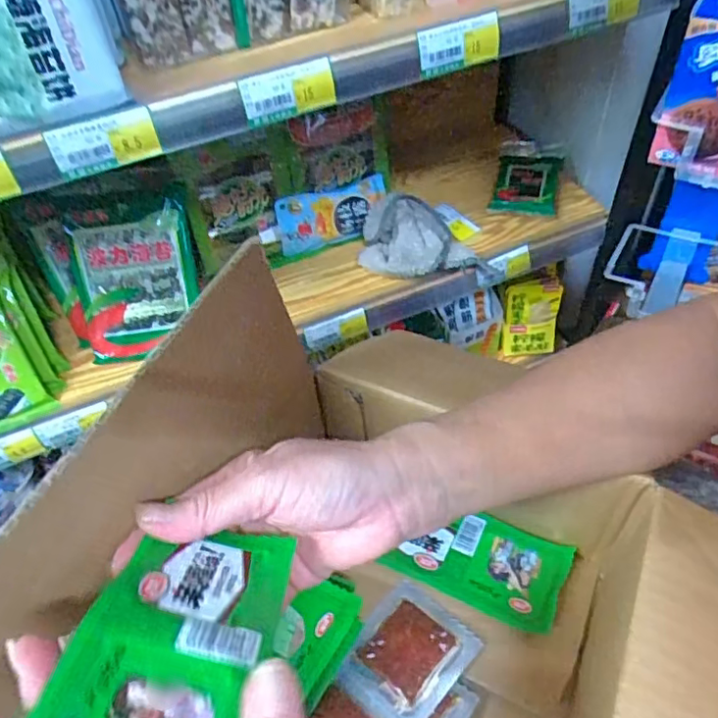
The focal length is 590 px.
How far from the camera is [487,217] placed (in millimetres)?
787

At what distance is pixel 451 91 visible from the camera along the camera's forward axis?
27.74 inches

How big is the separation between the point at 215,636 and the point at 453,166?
763 millimetres

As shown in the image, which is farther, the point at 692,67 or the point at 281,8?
the point at 281,8

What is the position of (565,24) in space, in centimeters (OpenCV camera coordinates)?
(18.4, -29.9, 52.8)

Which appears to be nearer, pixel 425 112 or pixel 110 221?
pixel 110 221

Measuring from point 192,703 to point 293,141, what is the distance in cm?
61.6

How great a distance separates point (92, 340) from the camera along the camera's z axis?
2.263 feet

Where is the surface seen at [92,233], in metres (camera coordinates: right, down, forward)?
(-0.295, -0.139, 0.656)

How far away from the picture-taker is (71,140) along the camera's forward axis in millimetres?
457

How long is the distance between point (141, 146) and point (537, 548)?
430mm

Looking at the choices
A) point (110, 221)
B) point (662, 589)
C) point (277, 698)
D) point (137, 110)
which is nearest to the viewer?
point (277, 698)

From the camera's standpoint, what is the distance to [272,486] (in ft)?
0.888

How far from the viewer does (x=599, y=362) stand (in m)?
0.314

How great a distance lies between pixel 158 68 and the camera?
502 mm

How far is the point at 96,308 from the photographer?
0.676 m

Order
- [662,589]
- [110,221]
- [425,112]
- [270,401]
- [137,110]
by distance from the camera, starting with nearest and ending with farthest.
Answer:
[662,589], [270,401], [137,110], [110,221], [425,112]

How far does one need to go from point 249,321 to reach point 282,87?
0.252 m

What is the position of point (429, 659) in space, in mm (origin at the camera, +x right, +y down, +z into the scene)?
(43, 185, 365)

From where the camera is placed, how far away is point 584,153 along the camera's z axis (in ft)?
2.529

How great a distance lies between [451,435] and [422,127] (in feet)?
1.931

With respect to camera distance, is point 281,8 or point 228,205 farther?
point 228,205

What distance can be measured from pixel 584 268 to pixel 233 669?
0.775m
